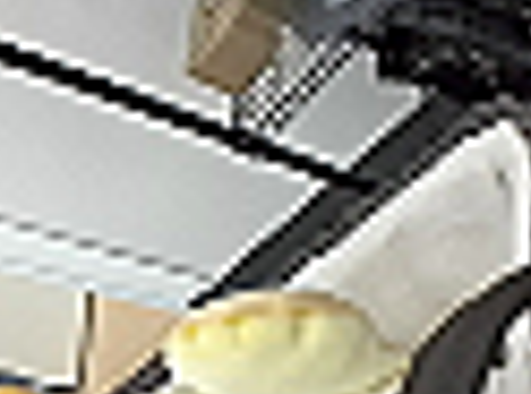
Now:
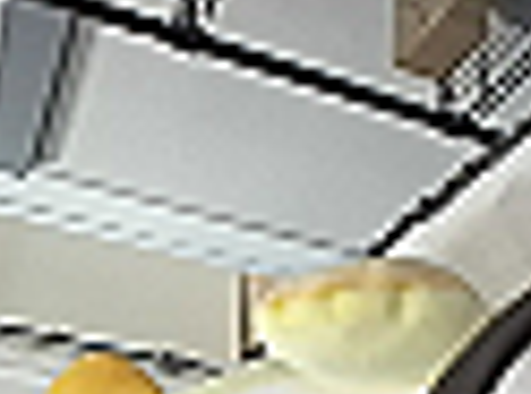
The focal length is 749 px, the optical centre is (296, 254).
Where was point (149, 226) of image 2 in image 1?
out of view
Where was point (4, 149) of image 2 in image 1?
out of view
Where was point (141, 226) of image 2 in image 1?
out of view
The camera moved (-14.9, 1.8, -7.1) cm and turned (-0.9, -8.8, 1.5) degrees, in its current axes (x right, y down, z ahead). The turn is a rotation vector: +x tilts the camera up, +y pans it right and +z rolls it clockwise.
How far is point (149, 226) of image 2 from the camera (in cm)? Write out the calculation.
Same point in image 1: out of view, so can't triangulate
Depth by eye ≈ 205.9 cm
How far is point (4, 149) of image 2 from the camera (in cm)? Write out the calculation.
Same point in image 1: out of view, so can't triangulate
Depth by eye ≈ 173.5 cm
